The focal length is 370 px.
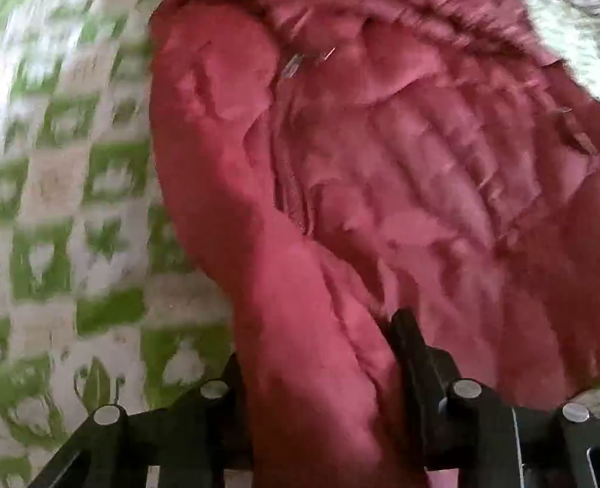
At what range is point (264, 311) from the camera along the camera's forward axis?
0.095 meters

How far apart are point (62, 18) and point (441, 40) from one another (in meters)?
0.357

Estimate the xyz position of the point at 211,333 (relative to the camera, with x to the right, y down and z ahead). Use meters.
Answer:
(-0.041, 0.040, 0.160)

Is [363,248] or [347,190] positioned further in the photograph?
[347,190]

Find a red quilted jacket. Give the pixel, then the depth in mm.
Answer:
[417,167], 223 mm

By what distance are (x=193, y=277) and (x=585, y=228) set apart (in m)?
0.288

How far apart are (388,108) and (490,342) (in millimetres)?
168

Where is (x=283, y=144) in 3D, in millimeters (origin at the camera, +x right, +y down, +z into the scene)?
(-10, -55, 199)

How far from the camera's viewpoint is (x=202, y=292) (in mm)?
178

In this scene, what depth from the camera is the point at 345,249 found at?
0.173 meters

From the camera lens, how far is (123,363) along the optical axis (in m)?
0.140

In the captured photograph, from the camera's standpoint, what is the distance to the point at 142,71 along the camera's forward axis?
225 mm

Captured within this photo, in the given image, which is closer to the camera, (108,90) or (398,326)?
(398,326)

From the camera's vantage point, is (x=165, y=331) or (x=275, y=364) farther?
(x=165, y=331)

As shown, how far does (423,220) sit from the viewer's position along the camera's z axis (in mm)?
205

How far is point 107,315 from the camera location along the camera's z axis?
0.161 meters

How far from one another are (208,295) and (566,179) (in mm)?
299

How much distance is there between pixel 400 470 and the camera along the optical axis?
0.071 metres
